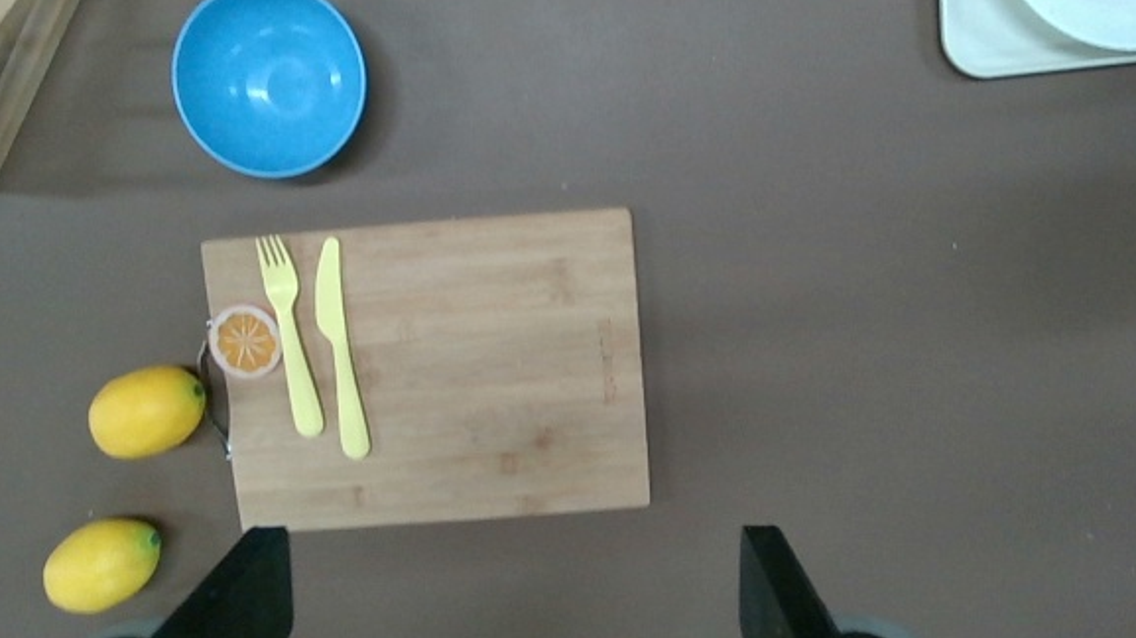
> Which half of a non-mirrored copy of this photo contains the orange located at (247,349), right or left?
left
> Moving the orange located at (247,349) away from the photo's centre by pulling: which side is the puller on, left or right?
left
